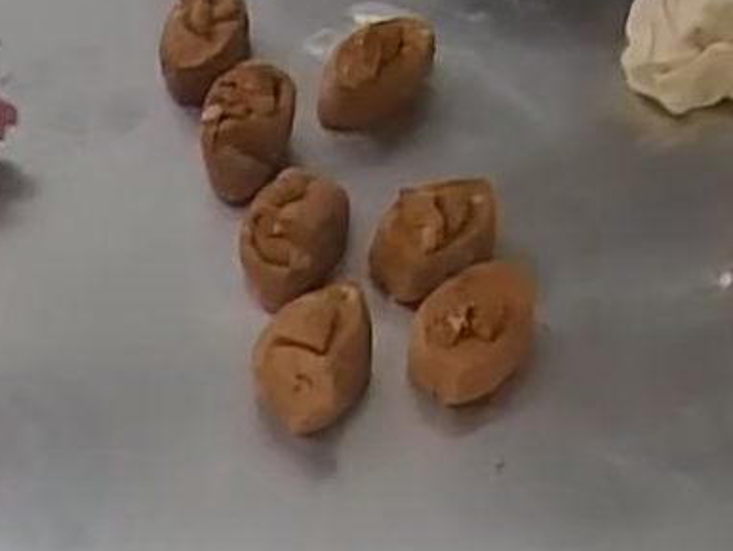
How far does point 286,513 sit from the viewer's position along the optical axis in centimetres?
52.3

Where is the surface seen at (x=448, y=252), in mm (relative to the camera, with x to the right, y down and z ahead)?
(37, -11, 557)

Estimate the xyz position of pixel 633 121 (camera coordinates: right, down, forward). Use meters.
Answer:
(0.148, -0.086, 0.680)

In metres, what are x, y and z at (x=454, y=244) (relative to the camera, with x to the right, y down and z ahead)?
(0.040, -0.014, 0.557)

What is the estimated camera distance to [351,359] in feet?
1.755

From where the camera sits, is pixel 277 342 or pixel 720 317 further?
pixel 720 317

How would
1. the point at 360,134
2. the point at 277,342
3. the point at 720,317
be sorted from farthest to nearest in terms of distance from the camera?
the point at 360,134
the point at 720,317
the point at 277,342

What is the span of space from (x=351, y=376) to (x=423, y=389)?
42 millimetres

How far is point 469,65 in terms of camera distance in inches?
27.54

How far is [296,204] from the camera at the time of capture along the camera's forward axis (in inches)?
22.04

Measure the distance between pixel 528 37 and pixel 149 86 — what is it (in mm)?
237

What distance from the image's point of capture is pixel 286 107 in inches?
23.93

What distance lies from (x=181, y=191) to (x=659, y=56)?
0.274 meters

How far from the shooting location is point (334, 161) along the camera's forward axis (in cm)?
65.5

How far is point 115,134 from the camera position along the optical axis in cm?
66.3

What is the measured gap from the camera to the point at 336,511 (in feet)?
1.725

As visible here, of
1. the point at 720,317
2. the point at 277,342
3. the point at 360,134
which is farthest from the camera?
the point at 360,134

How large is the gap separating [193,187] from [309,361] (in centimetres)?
20.6

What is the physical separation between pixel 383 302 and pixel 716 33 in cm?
23.3

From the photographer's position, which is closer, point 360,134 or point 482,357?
point 482,357

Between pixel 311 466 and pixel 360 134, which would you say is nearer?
pixel 311 466

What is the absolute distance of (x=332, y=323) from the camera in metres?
0.530

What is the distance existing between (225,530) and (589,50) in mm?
397
